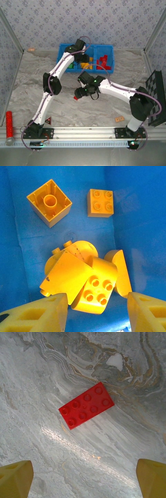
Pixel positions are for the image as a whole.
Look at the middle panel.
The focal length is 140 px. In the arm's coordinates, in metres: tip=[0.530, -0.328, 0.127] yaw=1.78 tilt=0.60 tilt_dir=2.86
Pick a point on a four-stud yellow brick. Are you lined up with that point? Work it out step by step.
Four-stud yellow brick: pixel (96, 290)
Going straight down, the gripper lands at: (83, 287)
Offset right in the picture ≈ 0.013 m
Offset up in the picture ≈ -0.004 m
Picture right, in the arm's axes = (cos(yaw), sin(yaw)) = (cos(1.78), sin(1.78)) = (-0.208, 0.978)
Picture up, in the arm's axes = (-sin(yaw), cos(yaw)) = (-0.978, -0.208)
Move = offset right × picture right + offset up × picture up = 0.013 × (-0.208, 0.978) + (-0.004) × (-0.978, -0.208) = (0.001, 0.014) m
Goal = tip + move = (0.530, -0.328) + (0.001, 0.014) = (0.531, -0.314) m
Distance to move = √(0.001² + 0.014²) = 0.014 m
Lined up (within 0.02 m)? 0.014 < 0.02, so yes
